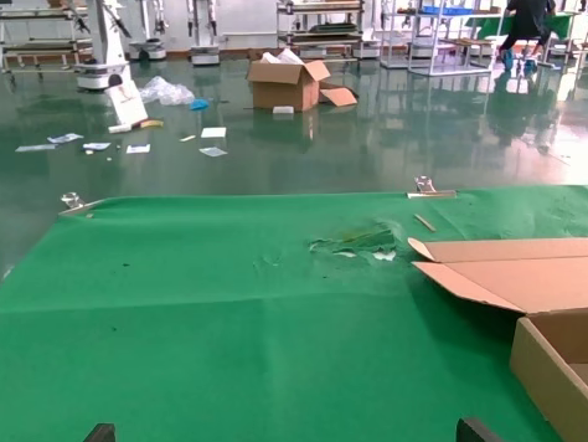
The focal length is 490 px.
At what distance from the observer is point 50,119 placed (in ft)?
12.361

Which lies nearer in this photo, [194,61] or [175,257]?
[175,257]

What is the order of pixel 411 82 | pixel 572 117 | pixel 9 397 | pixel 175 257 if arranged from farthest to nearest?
pixel 411 82 → pixel 572 117 → pixel 175 257 → pixel 9 397

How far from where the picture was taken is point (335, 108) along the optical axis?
4086 millimetres

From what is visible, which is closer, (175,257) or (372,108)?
(175,257)

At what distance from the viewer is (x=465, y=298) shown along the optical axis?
47.9cm

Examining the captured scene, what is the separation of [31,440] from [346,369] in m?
0.265

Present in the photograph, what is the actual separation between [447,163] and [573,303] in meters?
2.695

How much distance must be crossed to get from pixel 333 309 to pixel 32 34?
5.858 meters

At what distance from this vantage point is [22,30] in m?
5.124

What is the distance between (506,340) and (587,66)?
6033 millimetres

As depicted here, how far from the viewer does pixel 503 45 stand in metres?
4.941

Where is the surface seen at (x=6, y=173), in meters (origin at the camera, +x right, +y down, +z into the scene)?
(-1.705, -0.285, 2.797)

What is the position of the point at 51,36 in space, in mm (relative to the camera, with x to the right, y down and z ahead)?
(-2618, -1991, 5132)

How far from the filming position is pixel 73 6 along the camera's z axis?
4.834 m

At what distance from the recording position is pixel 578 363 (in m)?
0.443

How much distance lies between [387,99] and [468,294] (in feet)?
13.410

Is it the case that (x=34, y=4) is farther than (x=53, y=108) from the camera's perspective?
Yes

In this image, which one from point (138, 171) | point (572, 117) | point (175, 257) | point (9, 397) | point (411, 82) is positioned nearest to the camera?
point (9, 397)

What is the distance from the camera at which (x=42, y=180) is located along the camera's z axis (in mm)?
2720

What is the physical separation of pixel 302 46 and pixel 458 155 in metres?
2.572

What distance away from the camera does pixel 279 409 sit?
39.6cm

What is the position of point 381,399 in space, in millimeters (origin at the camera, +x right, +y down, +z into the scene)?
(73, 148, 406)
